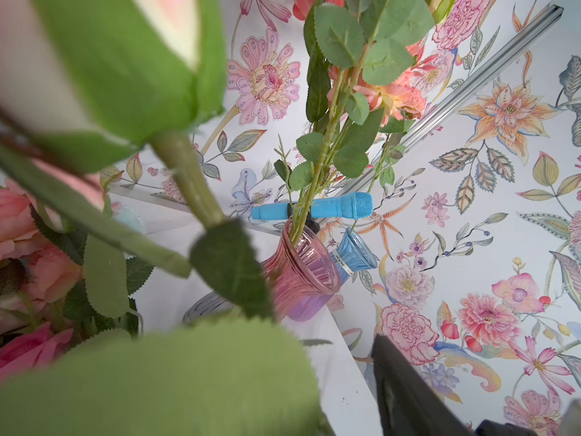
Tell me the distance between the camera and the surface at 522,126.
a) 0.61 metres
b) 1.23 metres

a

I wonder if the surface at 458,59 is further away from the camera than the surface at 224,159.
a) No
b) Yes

b

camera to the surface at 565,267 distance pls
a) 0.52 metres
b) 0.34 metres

a

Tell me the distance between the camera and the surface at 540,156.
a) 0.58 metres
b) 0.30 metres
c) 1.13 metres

a

